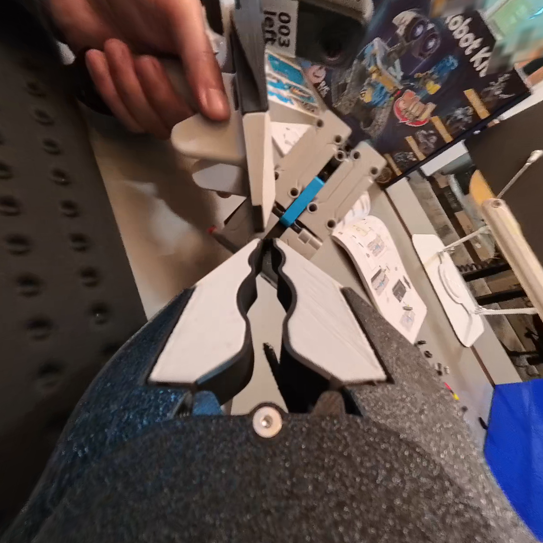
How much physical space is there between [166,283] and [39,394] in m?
0.09

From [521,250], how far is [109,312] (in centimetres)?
49.8

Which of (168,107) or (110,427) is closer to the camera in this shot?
(110,427)

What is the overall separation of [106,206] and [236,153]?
9.3 centimetres

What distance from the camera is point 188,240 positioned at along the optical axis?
0.20 meters

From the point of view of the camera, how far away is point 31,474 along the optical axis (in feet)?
0.31

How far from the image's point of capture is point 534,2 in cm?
301.8

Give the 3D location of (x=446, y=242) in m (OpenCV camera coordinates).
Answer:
(2.108, -0.362, 2.947)

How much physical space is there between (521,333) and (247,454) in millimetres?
3267

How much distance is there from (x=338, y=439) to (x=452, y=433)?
27mm

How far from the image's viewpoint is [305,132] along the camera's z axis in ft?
0.52

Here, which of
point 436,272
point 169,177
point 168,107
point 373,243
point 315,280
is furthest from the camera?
point 436,272

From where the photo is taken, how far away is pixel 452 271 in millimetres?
530

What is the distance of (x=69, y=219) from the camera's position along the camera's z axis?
0.447ft

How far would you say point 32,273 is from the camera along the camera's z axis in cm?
11.7

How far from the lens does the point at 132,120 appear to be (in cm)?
16.8

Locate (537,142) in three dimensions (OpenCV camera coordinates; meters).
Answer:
(0.393, -0.191, 0.357)

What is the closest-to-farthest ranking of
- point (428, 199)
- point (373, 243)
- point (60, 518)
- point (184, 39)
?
point (60, 518) → point (184, 39) → point (373, 243) → point (428, 199)

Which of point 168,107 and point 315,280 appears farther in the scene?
point 168,107

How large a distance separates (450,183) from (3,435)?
4.40m

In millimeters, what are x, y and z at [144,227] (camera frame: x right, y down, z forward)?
(-95, -33, 181)

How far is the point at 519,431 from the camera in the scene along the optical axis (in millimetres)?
344

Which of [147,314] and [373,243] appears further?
[373,243]
